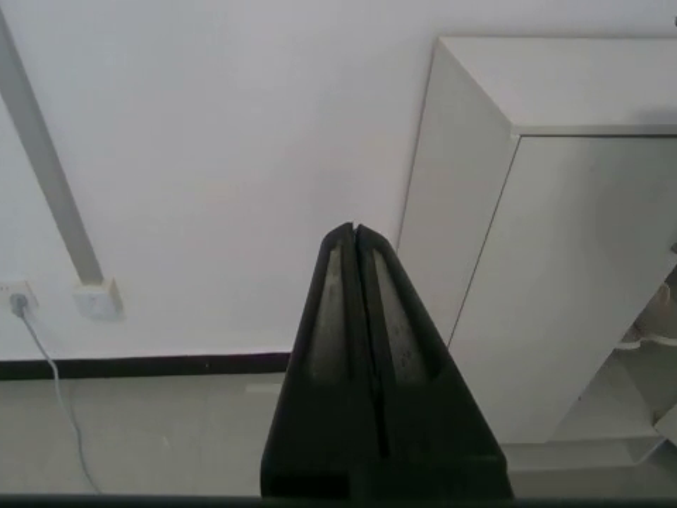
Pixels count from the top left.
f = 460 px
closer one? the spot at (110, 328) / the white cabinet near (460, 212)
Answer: The white cabinet near (460, 212).
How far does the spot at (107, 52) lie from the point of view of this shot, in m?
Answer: 0.623 metres.
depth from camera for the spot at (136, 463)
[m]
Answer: 0.978 metres.
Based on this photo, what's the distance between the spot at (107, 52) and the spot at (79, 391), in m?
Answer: 0.820 metres.
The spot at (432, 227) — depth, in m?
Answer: 0.701 metres.
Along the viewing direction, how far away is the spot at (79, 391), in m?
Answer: 1.075 metres.
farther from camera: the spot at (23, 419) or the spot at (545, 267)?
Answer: The spot at (23, 419).
